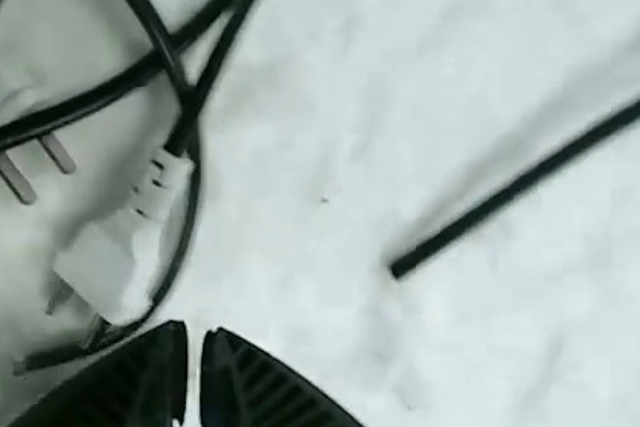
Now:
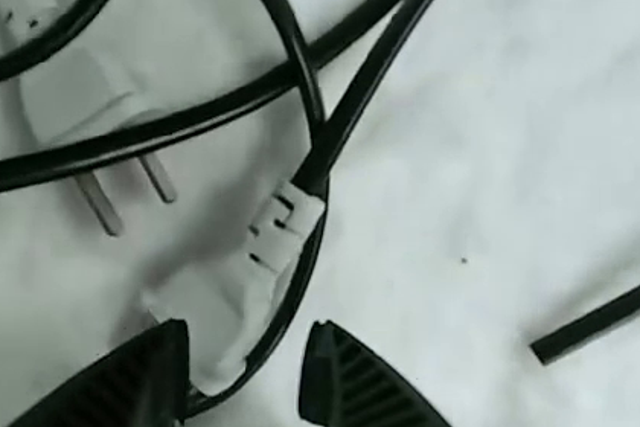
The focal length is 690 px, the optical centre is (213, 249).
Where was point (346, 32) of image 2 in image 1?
[204, 19]
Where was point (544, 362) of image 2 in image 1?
[398, 279]
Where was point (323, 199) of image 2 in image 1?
[192, 158]
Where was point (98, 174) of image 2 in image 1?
[9, 153]
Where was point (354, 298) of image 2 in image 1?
[236, 240]
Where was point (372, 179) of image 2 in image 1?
[239, 140]
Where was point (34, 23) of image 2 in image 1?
out of view
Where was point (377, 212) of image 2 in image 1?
[246, 168]
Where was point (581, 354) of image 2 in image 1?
[427, 271]
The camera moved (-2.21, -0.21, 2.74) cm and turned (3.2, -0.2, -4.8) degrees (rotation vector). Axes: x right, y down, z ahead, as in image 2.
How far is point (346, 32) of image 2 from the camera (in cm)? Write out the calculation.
Match in image 1: (204, 19)
Lens distortion: small
Corrected for the turn = (204, 19) rotated by (-3.2, 0.2, 4.8) degrees = (224, 61)
Disparity in x = 224 - 346 = -122 px
Pixels from centre = 224 - 213 = 11 px
Depth = (focal length * move right - pixels from centre * move ahead) / disparity = (690 * (-2.21) - 11 * 2.74) / (-122) = (-1524.9 - 30.14) / (-122) = -1555.04 / (-122) = 12.7 cm
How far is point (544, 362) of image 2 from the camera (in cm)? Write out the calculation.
Match in image 1: (398, 279)
Lens distortion: small
Corrected for the turn = (398, 279) rotated by (-3.2, 0.2, 4.8) degrees = (397, 333)
Disparity in x = 397 - 544 = -147 px
Pixels from centre = 397 - 213 = 184 px
Depth = (focal length * move right - pixels from centre * move ahead) / disparity = (690 * (-2.21) - 184 * 2.74) / (-147) = (-1524.9 - 504.16) / (-147) = -2029.06 / (-147) = 13.8 cm
